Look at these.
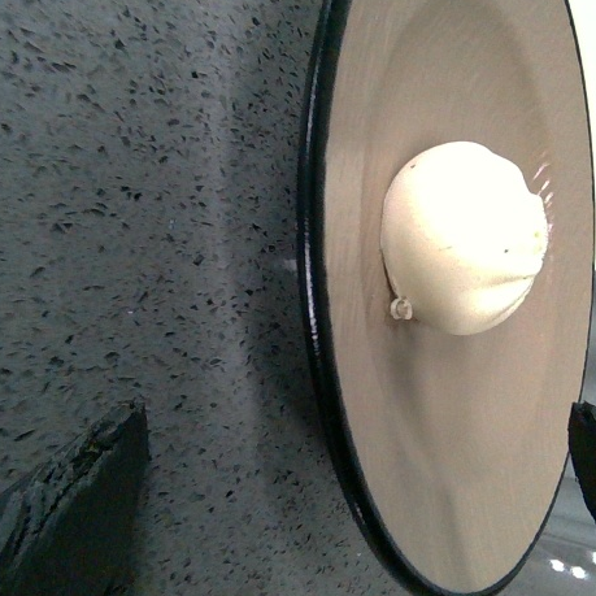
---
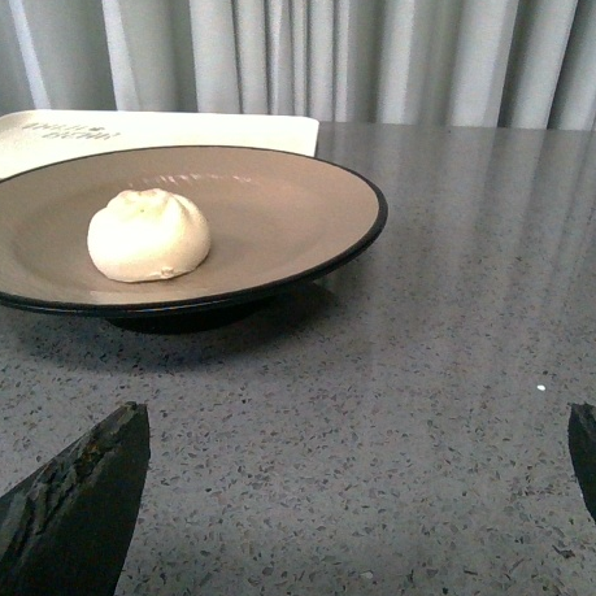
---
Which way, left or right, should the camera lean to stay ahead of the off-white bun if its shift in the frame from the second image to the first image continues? right
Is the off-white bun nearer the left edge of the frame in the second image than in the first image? yes
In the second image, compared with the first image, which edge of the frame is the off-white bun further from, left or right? right
